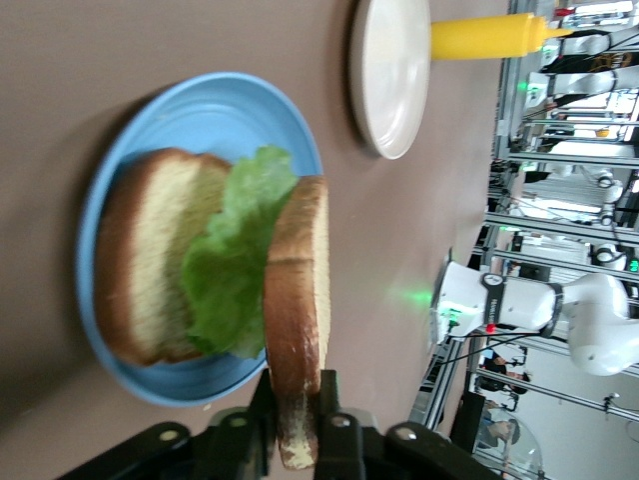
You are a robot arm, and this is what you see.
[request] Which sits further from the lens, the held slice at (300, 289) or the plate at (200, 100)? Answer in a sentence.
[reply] For the plate at (200, 100) versus the held slice at (300, 289), the deeper object is the plate.
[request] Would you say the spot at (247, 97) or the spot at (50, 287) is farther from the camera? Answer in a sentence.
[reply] Seen from the camera, of the spot at (247, 97) and the spot at (50, 287) the further one is the spot at (247, 97).
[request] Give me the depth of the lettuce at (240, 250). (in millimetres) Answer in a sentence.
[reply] The picture puts the lettuce at (240, 250) at a depth of 179 mm.
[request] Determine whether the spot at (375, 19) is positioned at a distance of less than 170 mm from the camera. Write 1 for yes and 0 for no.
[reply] 0
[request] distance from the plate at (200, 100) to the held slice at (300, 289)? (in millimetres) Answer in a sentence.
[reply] The held slice at (300, 289) lies at a distance from the plate at (200, 100) of about 143 mm.
